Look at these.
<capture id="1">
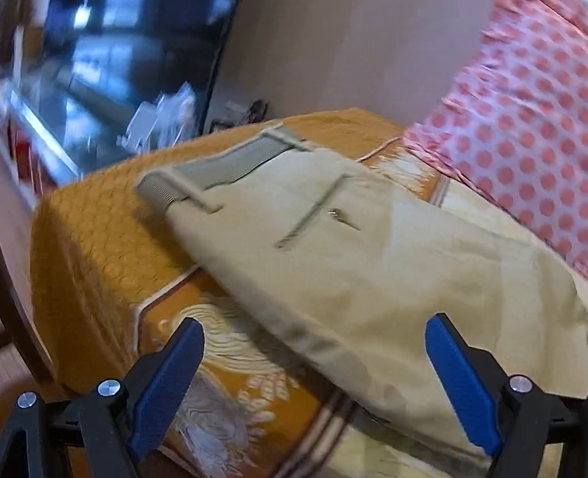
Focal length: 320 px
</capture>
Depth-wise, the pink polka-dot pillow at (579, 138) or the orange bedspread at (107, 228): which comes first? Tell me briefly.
Looks like the orange bedspread.
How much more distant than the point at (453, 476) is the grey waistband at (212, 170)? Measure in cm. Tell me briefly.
The grey waistband at (212, 170) is farther by 10.9 cm.
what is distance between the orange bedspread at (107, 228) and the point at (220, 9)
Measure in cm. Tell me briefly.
About 58.3 cm, straight-line.
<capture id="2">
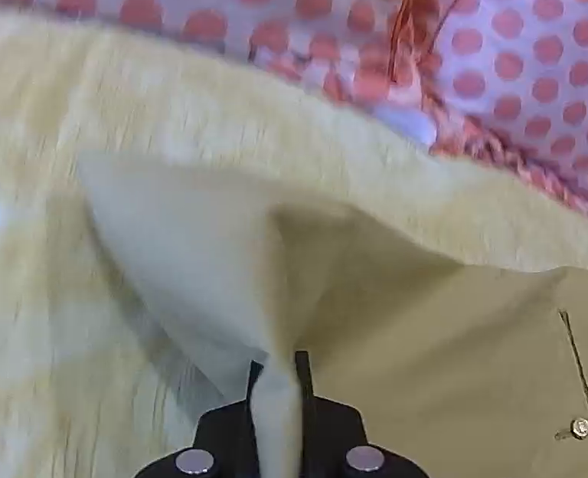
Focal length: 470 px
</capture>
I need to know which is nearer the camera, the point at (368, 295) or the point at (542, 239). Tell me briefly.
The point at (368, 295) is the nearer one.
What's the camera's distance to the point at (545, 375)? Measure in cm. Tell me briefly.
About 21.4 cm.
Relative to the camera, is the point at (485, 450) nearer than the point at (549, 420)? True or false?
True
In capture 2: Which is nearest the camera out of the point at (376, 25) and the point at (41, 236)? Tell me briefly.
That would be the point at (41, 236).
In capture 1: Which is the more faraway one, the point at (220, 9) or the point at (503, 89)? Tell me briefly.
The point at (220, 9), it's more distant.
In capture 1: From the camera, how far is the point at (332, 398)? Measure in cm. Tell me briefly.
The depth is 13.4 cm.
